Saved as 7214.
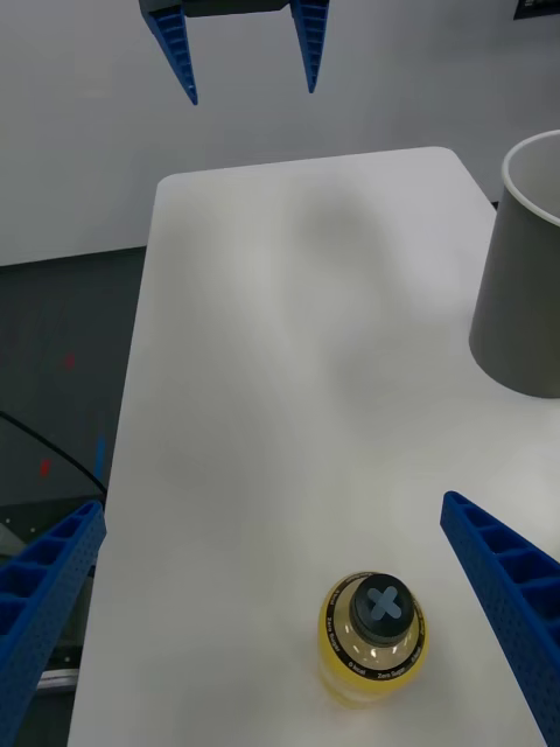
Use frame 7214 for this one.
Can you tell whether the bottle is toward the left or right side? Right.
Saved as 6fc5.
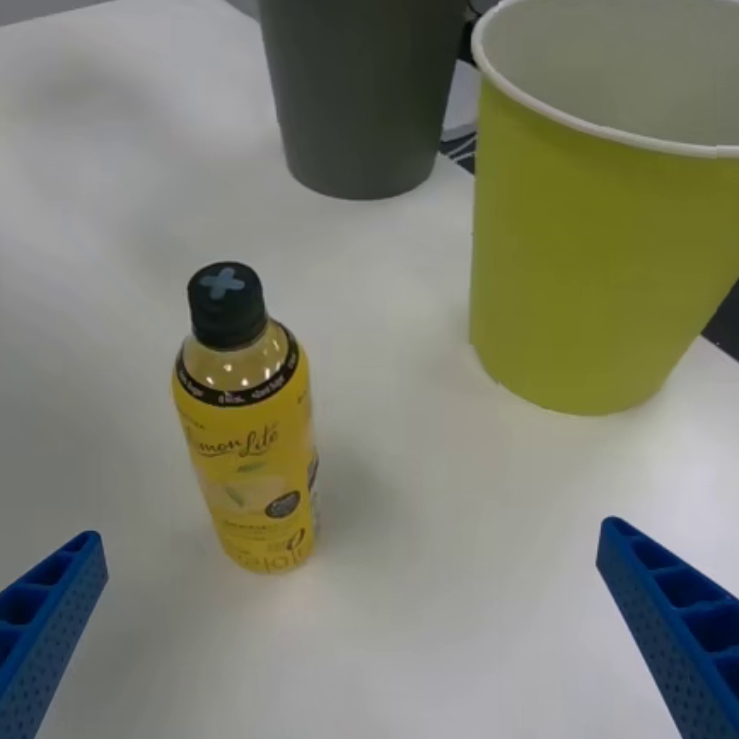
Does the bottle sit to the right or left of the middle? Left.
